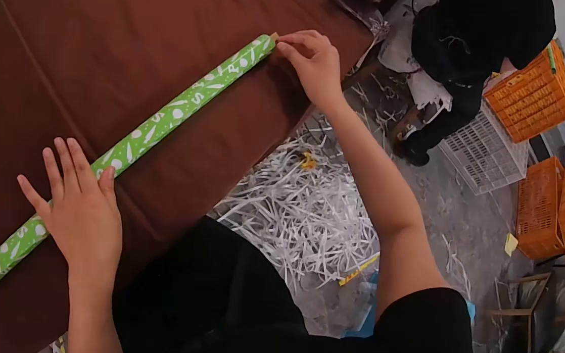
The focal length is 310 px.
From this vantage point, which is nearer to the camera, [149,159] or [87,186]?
[87,186]

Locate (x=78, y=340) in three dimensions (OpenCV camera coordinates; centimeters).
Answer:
(-21.1, 19.4, 25.6)

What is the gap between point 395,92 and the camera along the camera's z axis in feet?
5.26

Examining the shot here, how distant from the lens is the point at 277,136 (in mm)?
434

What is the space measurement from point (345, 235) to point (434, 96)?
676 mm

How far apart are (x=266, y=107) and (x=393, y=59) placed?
0.92m

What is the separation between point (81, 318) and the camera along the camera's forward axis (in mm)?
259

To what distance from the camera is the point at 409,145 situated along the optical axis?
4.975 feet

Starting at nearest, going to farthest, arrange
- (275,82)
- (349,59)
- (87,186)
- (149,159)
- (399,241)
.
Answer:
(87,186) < (149,159) < (399,241) < (275,82) < (349,59)

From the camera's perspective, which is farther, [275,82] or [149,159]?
[275,82]

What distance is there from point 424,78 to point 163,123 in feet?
3.59

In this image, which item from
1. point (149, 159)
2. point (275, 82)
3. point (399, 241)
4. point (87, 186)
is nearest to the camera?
point (87, 186)

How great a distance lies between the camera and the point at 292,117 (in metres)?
0.45

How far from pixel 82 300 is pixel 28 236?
95 millimetres

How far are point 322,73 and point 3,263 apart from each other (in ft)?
1.54

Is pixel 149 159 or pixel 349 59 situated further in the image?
pixel 349 59

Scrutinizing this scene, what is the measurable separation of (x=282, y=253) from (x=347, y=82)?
2.877 ft

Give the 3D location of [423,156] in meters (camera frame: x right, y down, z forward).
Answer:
(0.760, -0.086, 1.534)

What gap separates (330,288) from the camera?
4.016 ft

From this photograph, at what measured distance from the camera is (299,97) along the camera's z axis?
45.9 centimetres

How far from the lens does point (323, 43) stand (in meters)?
0.40

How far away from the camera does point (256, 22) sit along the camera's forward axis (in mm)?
471

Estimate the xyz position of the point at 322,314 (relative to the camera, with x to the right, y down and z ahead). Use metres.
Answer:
(0.188, 0.571, 1.203)
